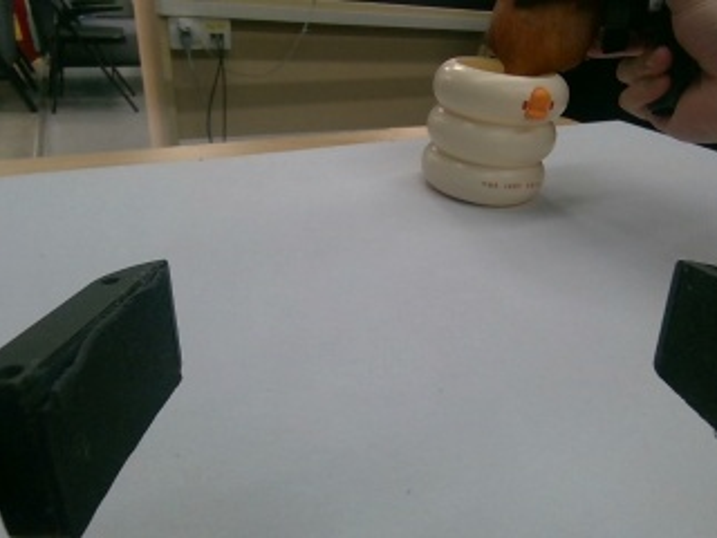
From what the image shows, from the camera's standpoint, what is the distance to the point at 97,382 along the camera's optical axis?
0.218ft

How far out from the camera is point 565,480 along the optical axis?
181mm

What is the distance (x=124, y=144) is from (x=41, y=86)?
4.477ft

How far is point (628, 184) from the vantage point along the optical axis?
0.471 m

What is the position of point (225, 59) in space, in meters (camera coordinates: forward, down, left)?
(1.506, -0.648, 0.412)

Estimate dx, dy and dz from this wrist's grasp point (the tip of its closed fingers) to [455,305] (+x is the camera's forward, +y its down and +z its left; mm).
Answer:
(162, 19, -43)

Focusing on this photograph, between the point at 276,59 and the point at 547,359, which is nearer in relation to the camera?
the point at 547,359

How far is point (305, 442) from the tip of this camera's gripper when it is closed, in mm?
105

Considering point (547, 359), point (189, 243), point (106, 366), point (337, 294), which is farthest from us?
point (189, 243)

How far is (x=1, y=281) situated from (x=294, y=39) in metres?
1.498

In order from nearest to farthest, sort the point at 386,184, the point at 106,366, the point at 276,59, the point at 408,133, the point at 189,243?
the point at 106,366
the point at 189,243
the point at 386,184
the point at 408,133
the point at 276,59

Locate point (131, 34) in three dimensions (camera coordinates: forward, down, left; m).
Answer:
(2.896, -1.394, 1.352)

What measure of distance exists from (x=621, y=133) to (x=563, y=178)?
0.233 metres

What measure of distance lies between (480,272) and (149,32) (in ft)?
5.518

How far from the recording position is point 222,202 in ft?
1.192

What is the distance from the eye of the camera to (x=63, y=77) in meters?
3.433

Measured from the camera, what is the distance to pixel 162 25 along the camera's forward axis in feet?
4.642

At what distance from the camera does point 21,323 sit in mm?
232

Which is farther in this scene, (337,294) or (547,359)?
(337,294)

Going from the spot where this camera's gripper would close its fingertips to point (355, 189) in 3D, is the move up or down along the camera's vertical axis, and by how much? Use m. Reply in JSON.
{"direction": "up", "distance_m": 0.068}

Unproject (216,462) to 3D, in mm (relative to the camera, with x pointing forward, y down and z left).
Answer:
(178, 71, 52)

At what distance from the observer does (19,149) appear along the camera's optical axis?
241.1 cm

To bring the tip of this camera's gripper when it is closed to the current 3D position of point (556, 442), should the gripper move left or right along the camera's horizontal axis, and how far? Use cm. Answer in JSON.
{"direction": "right", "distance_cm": 6.9}

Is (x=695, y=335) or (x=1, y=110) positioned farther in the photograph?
(x=1, y=110)

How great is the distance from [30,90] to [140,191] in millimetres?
3489

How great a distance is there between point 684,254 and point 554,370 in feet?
0.651

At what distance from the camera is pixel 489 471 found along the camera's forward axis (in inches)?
7.17
